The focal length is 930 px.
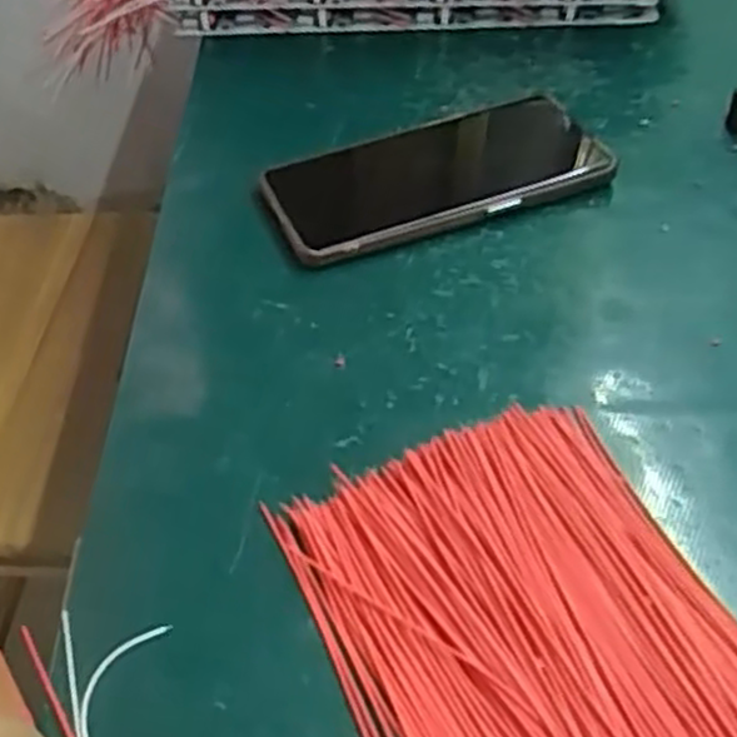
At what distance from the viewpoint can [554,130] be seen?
0.49m

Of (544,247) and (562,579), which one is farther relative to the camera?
(544,247)

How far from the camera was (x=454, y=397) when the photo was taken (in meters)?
0.38

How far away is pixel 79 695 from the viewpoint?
28.1 cm

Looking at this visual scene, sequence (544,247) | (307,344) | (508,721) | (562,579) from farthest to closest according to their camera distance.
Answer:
(544,247) > (307,344) > (562,579) > (508,721)

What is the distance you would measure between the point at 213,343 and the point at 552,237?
6.60 inches

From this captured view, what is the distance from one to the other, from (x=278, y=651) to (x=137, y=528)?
7.0 cm

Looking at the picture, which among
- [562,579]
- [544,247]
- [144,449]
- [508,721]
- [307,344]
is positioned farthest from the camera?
[544,247]

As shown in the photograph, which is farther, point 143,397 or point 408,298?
point 408,298

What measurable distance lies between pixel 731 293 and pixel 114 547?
0.28 m

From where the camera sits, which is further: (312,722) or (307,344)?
(307,344)

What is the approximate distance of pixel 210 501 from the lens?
1.112 feet

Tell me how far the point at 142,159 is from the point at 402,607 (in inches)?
58.58

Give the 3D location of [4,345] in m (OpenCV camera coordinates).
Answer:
(-0.298, -0.019, 0.739)

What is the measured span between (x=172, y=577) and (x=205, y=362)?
10.5 cm

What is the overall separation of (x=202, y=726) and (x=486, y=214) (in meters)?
0.27

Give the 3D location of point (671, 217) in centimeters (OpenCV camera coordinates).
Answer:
(14.1, -7.1, 45.2)

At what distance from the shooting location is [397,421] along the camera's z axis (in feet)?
1.21

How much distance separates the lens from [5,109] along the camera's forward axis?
1.47m

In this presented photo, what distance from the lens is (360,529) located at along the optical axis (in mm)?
325

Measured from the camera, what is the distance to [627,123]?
51.0 centimetres

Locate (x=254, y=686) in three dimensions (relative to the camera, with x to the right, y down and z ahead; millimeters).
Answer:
(-36, 100, 289)

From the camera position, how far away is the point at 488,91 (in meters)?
0.54
